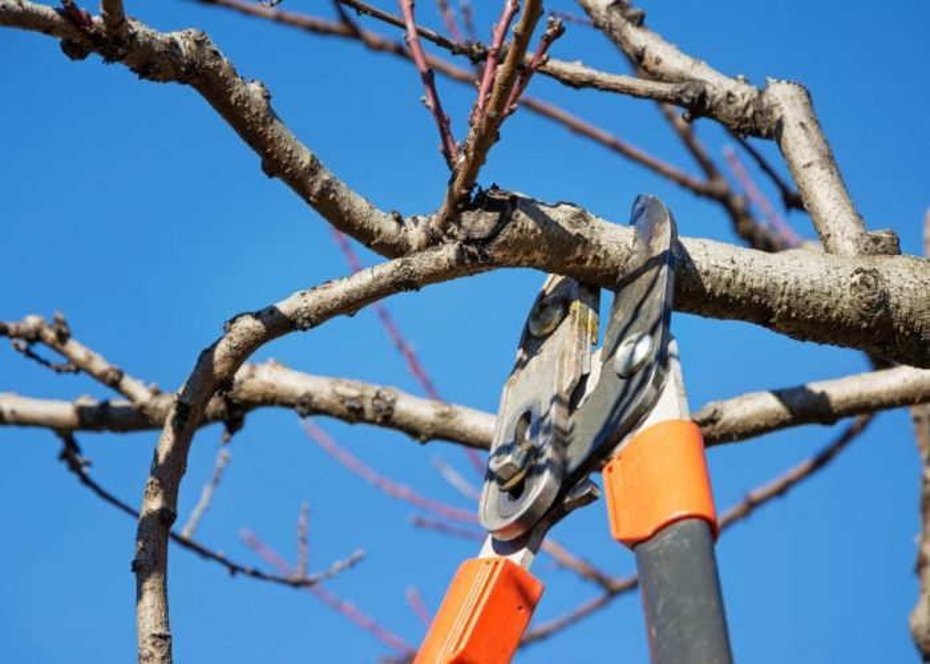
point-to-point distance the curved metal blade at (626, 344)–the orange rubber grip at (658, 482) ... 6.3 cm
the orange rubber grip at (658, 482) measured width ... 4.0 cm
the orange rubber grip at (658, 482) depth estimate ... 55.0 cm
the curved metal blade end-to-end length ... 10.0 cm
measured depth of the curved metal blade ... 59.4 cm
